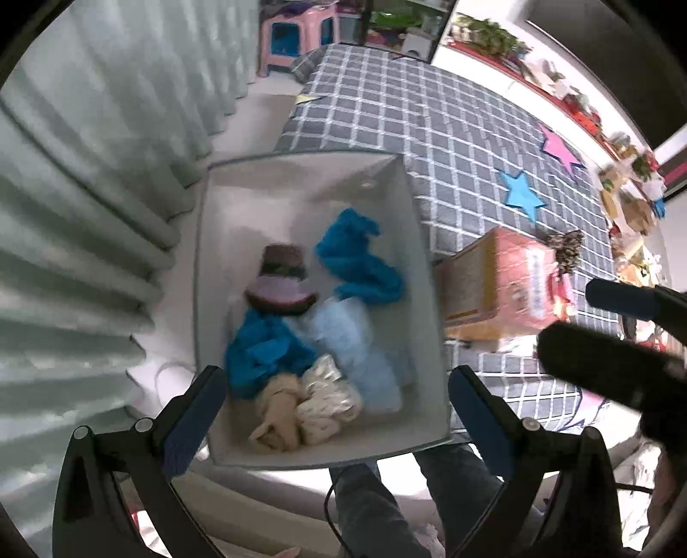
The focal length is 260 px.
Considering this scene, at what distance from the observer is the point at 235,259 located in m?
0.29

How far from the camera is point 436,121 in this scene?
0.38 meters

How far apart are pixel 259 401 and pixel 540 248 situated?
284 mm

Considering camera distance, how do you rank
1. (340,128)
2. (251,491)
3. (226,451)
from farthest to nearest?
(251,491) > (340,128) > (226,451)

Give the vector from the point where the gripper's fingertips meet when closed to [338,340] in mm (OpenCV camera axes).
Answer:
(0, 11, 116)

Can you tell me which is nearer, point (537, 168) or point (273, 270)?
point (273, 270)

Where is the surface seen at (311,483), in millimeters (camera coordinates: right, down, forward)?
(-87, 622, 689)

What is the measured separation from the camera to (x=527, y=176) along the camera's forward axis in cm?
38.8

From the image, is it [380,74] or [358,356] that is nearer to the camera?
[358,356]

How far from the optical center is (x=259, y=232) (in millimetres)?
301

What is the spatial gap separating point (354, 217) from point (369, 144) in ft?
0.49

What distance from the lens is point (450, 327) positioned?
0.24 metres

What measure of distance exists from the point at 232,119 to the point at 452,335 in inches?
48.88

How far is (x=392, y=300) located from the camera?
266 millimetres

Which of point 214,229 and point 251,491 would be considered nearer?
point 214,229

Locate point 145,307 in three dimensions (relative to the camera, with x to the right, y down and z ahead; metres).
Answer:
(-0.684, 0.059, 0.761)

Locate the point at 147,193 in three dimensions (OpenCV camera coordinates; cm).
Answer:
(-57.9, -29.7, 60.9)

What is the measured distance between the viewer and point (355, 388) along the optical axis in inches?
9.63

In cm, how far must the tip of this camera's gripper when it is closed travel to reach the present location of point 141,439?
9.7

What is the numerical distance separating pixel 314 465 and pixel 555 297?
0.24 meters

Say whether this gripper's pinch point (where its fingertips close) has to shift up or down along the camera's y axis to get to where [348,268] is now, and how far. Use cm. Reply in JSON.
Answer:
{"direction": "up", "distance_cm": 5.8}

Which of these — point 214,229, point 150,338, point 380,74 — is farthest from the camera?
point 150,338

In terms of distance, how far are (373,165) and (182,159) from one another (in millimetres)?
808

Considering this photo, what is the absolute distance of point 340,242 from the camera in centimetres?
27.7

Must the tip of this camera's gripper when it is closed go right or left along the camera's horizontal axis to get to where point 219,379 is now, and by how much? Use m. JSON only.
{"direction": "left", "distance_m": 0.048}

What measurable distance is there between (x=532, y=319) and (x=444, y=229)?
20.0cm

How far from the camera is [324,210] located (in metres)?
0.31
